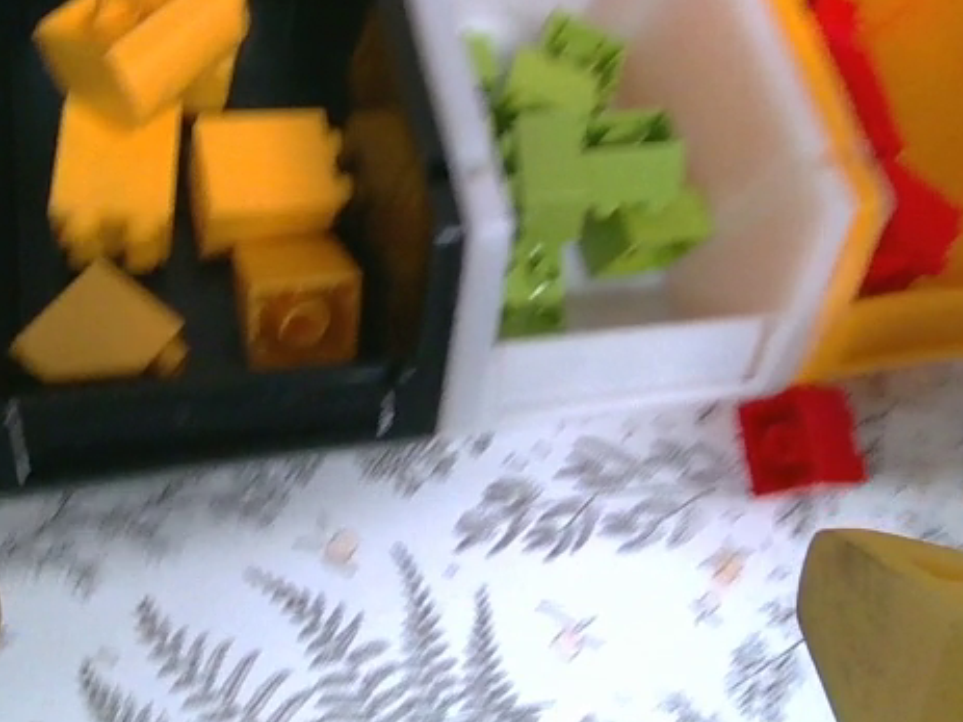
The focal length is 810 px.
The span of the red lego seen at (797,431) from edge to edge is 35 mm.
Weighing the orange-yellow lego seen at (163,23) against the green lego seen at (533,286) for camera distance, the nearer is the orange-yellow lego.
